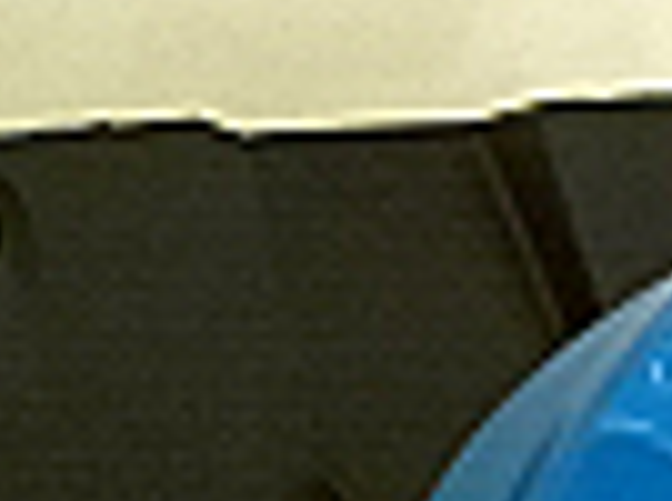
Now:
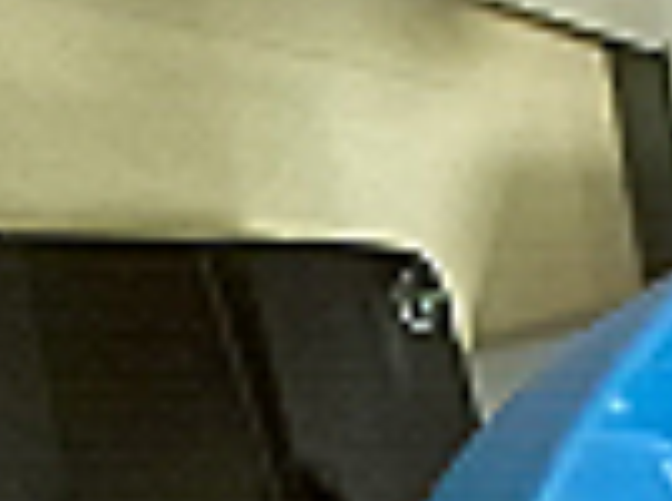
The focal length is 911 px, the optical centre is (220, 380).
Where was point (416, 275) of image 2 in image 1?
out of view
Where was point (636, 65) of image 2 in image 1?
out of view
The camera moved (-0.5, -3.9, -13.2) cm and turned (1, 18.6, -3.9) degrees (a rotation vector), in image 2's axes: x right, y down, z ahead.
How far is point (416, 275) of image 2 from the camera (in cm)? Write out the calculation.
In image 1: out of view, so can't triangulate
Estimated depth ≈ 80.7 cm
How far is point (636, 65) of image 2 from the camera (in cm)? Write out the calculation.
In image 1: out of view, so can't triangulate
Estimated depth ≈ 152.5 cm
